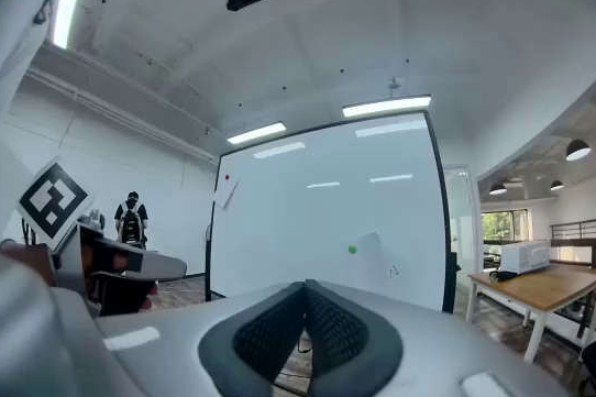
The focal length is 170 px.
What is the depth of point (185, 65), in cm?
194.6
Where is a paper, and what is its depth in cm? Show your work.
Position in the image: (222, 194)
Edge pixels: (218, 205), (230, 177)
Apparent span = √((230 - 218)² + (205 - 177)²) = 30 px
Actual span ≈ 17.8 cm
Distance = focal length · actual span / apparent span = 170 · 17.8 / 30 = 100.9 cm
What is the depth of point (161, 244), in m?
2.701
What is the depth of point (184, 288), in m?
2.628
